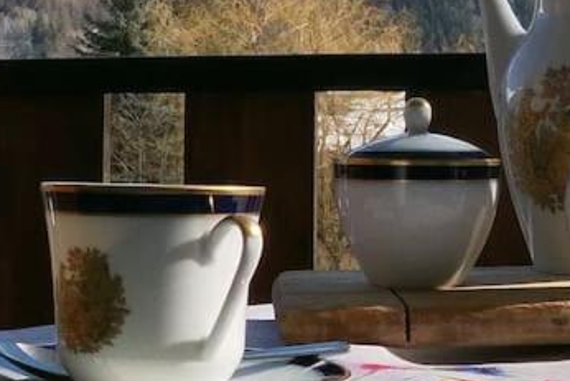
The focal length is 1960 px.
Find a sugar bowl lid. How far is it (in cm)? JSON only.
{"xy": [419, 154], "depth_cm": 98.5}
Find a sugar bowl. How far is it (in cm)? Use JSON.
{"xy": [417, 205], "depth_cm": 98.2}
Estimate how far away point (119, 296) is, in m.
0.762
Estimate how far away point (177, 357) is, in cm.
77.0
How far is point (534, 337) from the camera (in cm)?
93.6
